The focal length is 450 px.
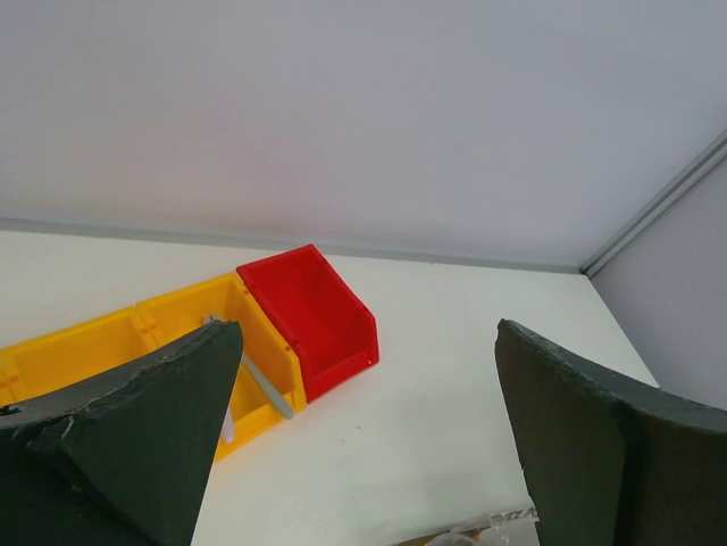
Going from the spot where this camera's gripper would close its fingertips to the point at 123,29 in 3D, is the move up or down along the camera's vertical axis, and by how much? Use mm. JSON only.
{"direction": "up", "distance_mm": 272}

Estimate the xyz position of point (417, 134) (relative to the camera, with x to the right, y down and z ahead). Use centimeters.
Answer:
(7.6, -20.3, 63.3)

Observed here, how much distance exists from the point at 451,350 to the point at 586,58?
452 mm

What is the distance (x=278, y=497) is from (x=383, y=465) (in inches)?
5.13

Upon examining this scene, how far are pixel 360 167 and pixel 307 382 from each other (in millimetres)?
324

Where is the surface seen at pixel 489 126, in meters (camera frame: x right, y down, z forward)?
(0.182, -0.220, 0.649)

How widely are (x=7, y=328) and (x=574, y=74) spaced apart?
771mm

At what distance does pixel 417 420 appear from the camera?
0.589m

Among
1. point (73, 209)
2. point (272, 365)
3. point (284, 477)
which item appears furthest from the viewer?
point (73, 209)

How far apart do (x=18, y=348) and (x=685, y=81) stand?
91.4cm

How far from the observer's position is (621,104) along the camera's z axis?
67.0cm

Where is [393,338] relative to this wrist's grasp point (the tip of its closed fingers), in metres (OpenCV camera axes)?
(0.044, 0.073, 0.516)

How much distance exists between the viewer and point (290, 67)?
51.9cm

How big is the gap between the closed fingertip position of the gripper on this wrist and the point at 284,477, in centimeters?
39.9

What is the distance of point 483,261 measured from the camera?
89.1 cm

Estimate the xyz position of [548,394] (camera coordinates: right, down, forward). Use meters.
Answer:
(0.044, 0.028, 0.105)

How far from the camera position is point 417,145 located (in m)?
0.647

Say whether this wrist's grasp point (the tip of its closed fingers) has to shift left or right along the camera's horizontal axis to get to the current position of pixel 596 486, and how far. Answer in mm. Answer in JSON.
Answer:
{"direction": "right", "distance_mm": 43}

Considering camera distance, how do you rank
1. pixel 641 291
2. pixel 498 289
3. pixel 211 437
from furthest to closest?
pixel 641 291 > pixel 498 289 > pixel 211 437

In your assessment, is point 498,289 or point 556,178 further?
point 498,289

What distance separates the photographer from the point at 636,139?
2.409ft

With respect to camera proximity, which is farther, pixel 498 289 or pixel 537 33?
pixel 498 289

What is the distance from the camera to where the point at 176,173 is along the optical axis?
594 mm

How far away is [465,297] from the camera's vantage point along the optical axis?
0.782 metres

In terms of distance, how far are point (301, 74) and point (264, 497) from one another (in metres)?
0.477

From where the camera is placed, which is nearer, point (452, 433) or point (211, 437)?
point (211, 437)

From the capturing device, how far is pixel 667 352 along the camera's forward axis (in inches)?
33.48
